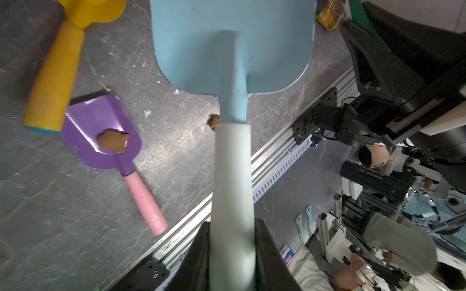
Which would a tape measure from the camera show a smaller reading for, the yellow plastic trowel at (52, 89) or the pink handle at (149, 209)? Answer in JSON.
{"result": "the yellow plastic trowel"}
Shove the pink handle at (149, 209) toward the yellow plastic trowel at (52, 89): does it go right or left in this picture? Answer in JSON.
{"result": "left"}
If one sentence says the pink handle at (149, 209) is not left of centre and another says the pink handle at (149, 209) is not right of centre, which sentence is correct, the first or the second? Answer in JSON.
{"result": "the second"}
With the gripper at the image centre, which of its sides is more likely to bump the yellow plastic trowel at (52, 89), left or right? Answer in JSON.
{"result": "left"}
